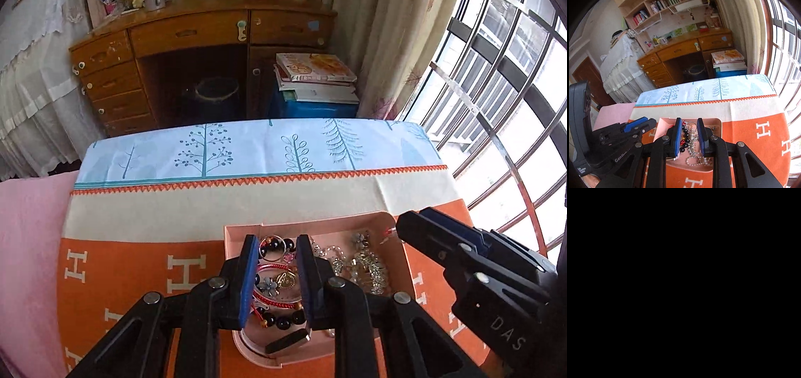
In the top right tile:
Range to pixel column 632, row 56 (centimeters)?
120.8 centimeters
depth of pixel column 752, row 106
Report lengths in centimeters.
27.2 centimeters
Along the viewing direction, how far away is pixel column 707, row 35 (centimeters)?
85.9 centimeters
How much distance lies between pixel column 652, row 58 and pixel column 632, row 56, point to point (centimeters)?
46.5 centimeters
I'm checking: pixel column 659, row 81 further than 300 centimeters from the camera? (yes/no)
No
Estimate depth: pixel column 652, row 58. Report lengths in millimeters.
1157 millimeters
